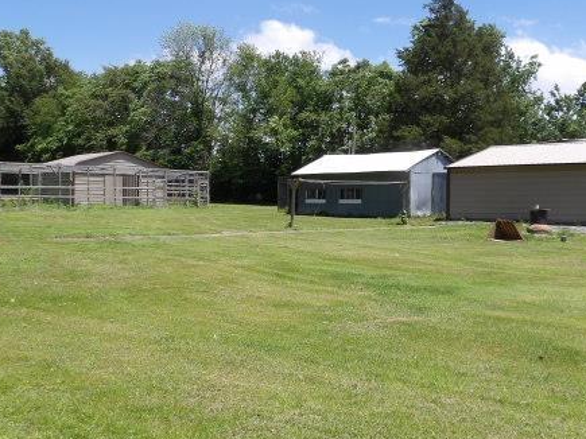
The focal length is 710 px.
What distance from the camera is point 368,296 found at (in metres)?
10.8

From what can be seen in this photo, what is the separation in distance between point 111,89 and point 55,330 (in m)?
61.3

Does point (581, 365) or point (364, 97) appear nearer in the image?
point (581, 365)

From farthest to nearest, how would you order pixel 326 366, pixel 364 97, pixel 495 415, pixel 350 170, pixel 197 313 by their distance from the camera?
1. pixel 364 97
2. pixel 350 170
3. pixel 197 313
4. pixel 326 366
5. pixel 495 415

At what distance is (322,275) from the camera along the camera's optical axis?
13082 mm

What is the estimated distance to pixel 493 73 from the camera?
55.8m

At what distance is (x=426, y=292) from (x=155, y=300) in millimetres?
4235

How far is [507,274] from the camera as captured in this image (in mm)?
14161

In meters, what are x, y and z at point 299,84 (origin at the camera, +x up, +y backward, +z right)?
(11.58, -60.45, 0.58)

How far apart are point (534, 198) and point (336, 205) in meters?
12.6

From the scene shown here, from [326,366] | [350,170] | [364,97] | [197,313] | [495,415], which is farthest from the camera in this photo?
[364,97]

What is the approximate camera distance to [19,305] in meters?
9.66

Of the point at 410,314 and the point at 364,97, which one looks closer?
the point at 410,314

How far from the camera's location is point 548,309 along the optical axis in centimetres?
998

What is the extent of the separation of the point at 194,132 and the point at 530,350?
5896 cm

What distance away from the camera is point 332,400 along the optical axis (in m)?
5.77

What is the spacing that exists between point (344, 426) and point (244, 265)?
893 centimetres

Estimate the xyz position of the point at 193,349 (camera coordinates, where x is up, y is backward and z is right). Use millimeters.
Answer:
(-1362, -7469, -1044)

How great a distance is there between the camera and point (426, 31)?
186 ft

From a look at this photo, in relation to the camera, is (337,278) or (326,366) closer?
(326,366)

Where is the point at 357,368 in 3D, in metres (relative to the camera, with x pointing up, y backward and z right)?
(-1.43, -6.83, 0.62)

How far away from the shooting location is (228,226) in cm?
2704

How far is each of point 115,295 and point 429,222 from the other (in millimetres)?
23256
